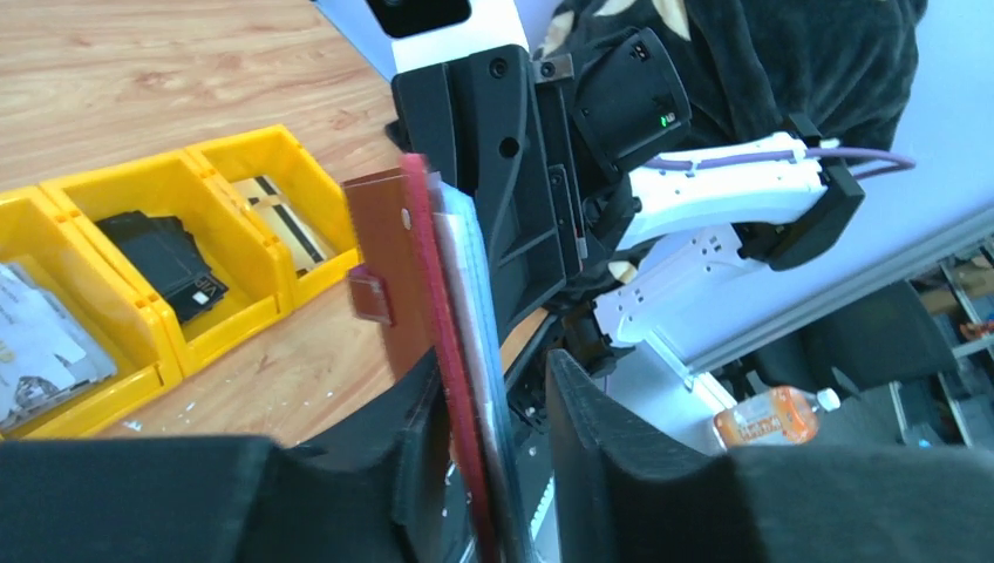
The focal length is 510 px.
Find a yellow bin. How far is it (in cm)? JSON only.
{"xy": [156, 187], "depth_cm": 47.4}
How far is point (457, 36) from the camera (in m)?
0.209
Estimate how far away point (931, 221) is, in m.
0.706
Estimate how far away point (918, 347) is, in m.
2.158
